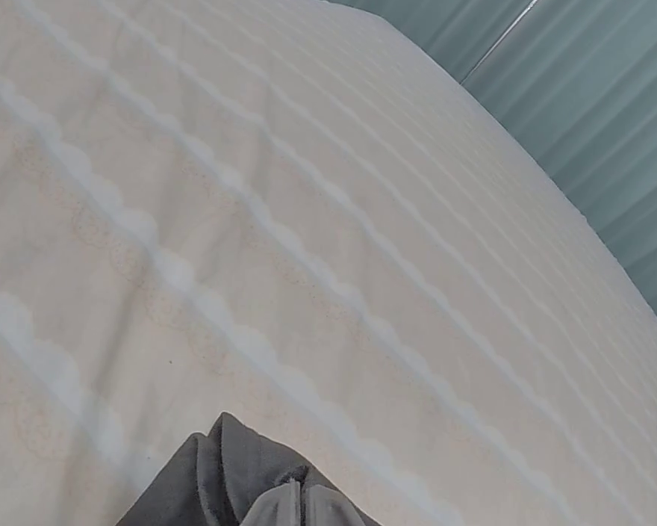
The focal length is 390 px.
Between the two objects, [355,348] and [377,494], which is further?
[355,348]

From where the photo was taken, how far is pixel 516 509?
216 mm

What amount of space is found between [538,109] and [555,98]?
7.8 centimetres

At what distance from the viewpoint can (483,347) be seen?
30.4cm

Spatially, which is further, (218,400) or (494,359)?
(494,359)

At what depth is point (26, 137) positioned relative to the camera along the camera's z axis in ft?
0.568

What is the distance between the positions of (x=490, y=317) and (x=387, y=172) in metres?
0.172

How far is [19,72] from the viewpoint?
19.8 cm

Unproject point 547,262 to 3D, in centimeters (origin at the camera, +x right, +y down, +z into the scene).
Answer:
(33.3, -0.5, 54.5)

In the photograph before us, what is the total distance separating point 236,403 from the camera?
162mm

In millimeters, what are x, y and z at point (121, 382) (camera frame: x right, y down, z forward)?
(-84, 48, 138)

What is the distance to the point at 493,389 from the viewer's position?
10.95 inches

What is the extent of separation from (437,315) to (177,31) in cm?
36.3

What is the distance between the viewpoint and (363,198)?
328 mm

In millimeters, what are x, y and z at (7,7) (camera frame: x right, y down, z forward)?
(-258, -220, 224)

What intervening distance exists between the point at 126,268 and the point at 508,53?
156.9 centimetres

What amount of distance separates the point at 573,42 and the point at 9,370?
1.680 metres

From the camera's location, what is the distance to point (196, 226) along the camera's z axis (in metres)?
0.209

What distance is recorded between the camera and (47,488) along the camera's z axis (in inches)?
3.91

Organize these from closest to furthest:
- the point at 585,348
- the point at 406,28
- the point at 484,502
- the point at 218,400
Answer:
1. the point at 218,400
2. the point at 484,502
3. the point at 585,348
4. the point at 406,28

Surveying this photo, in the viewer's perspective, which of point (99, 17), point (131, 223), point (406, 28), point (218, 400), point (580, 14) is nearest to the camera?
point (218, 400)

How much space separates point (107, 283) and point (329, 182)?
199 mm

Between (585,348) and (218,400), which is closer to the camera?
(218,400)
